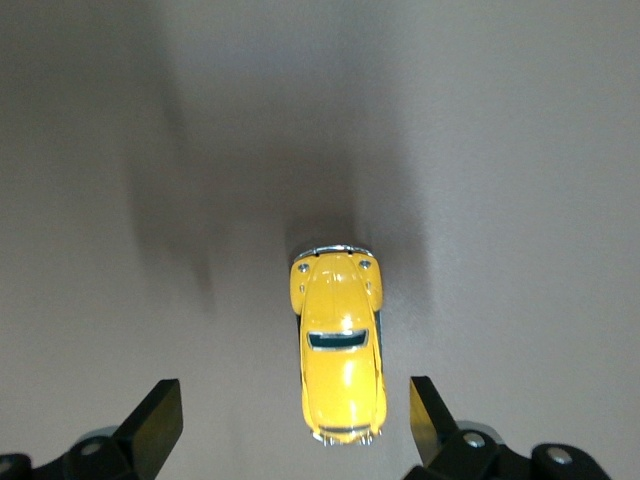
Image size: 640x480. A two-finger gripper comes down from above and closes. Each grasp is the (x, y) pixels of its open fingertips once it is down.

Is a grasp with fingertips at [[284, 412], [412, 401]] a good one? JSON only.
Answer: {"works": true}

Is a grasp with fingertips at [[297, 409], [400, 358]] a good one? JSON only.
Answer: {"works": true}

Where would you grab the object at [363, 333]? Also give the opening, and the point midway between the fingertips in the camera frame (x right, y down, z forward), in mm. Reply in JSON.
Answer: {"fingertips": [[281, 334], [400, 332]], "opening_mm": 60, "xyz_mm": [9, 47, 196]}

